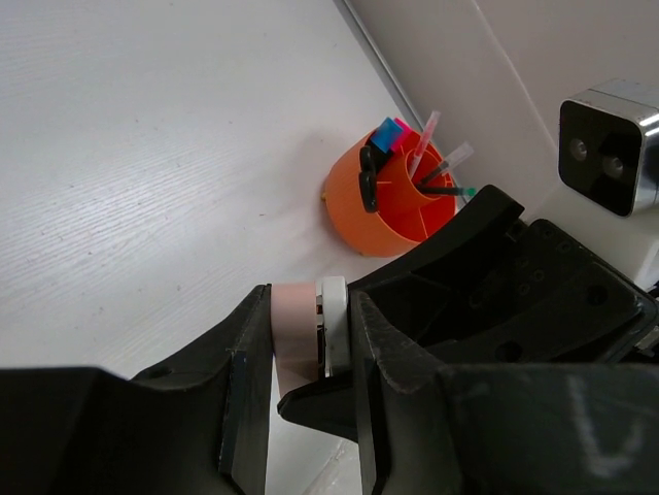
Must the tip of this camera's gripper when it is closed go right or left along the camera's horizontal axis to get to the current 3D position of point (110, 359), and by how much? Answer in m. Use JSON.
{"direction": "left", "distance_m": 0.183}

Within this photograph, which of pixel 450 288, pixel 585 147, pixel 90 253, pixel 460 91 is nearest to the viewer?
pixel 585 147

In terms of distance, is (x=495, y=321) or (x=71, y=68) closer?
(x=495, y=321)

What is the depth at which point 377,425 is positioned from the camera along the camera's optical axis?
3.2cm

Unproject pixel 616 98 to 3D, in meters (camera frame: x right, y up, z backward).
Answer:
(0.107, 0.058, -0.151)

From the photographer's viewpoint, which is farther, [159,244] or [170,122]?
[170,122]

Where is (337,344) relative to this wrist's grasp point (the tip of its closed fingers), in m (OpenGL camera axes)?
(0.007, -0.004, 0.058)

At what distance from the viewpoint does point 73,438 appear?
0.031 metres

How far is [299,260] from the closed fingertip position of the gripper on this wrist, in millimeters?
319

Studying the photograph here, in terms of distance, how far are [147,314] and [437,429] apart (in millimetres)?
380

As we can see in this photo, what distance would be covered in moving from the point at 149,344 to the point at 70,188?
0.514 ft

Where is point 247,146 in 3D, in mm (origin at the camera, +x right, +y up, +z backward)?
(-98, 123, -467)

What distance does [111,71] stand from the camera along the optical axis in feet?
1.319

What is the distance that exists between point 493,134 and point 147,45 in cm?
50.1

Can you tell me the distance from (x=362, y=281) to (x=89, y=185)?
1.019ft

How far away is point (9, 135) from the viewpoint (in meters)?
0.341

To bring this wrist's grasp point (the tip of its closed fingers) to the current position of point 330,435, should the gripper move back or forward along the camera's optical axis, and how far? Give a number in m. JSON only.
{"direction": "back", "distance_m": 0.095}

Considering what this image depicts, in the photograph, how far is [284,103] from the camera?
51.3cm

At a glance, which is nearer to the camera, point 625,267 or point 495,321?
point 625,267

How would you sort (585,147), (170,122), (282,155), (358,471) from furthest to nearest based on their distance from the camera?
(282,155)
(170,122)
(585,147)
(358,471)

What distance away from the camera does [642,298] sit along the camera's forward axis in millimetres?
126

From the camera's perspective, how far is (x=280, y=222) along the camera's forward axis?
1.526ft

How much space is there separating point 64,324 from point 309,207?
0.277 m

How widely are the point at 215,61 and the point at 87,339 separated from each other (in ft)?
1.101

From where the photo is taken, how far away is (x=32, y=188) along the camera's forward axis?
340 millimetres

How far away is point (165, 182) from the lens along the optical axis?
0.404m

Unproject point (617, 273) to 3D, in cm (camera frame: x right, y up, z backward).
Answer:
(10.1, -0.7, -14.1)
